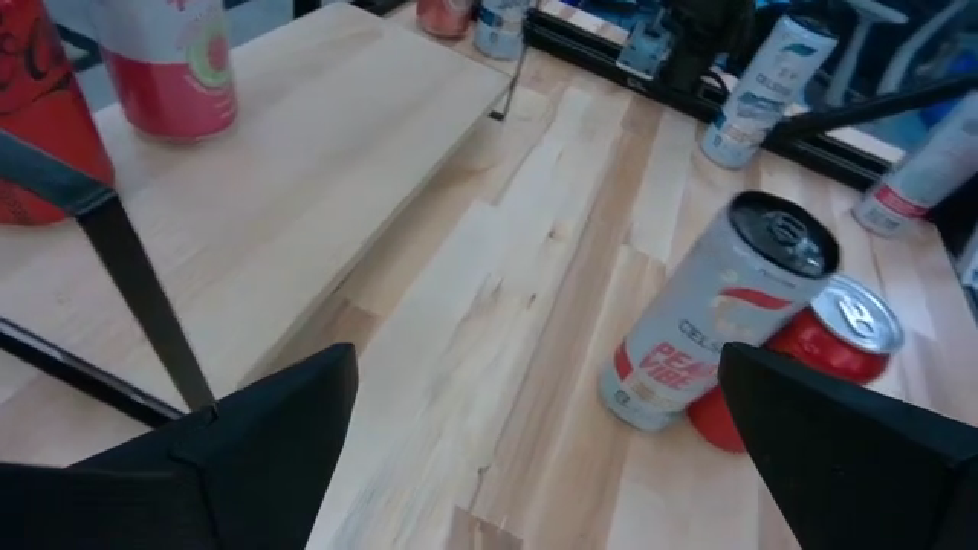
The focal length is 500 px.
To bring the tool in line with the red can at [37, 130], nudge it left.
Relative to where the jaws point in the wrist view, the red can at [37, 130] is 1.7 in up.
